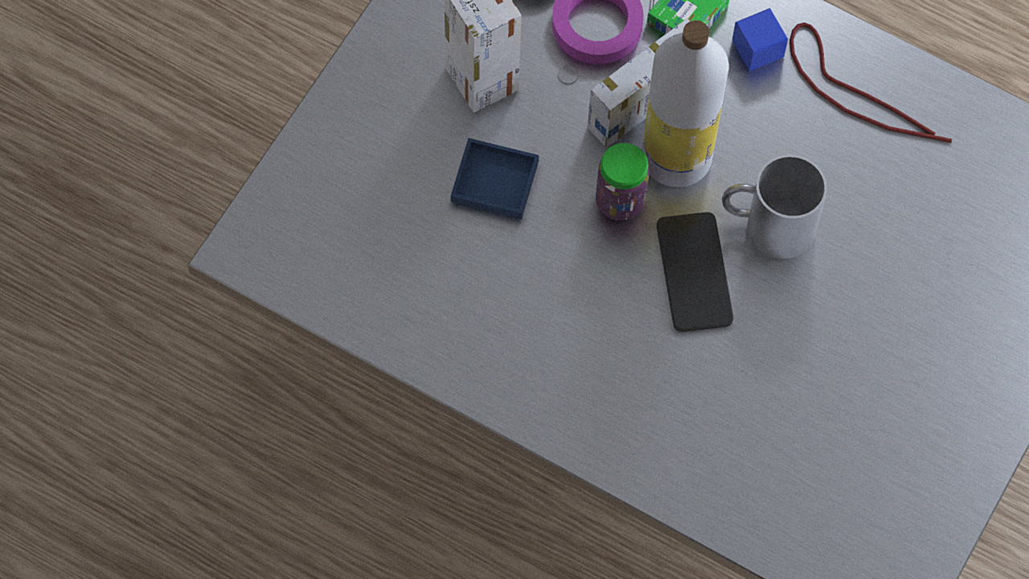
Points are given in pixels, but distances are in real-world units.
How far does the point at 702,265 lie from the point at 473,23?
40.6 cm

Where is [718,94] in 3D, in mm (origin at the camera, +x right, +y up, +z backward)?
(237, 227, -3217)

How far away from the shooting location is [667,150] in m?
3.326

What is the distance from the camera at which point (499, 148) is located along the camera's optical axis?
340.6 centimetres

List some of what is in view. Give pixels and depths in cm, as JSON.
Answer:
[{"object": "coin", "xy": [567, 75], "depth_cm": 346.6}]

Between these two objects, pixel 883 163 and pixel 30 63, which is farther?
pixel 30 63

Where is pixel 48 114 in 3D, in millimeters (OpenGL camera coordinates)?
(-696, 261, -4127)

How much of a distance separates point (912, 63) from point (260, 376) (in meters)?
1.071

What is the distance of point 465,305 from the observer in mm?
3338

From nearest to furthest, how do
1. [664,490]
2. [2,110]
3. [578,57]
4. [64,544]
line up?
1. [664,490]
2. [578,57]
3. [64,544]
4. [2,110]

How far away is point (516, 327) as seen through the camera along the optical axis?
332.7 centimetres

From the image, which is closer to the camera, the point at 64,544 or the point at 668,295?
the point at 668,295

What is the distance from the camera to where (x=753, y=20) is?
3.449 m

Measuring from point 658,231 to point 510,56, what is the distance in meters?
0.280

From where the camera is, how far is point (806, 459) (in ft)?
10.708

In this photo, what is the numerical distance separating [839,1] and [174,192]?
105.5cm

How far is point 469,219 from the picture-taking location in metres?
3.384

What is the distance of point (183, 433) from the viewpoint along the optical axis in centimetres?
392.3
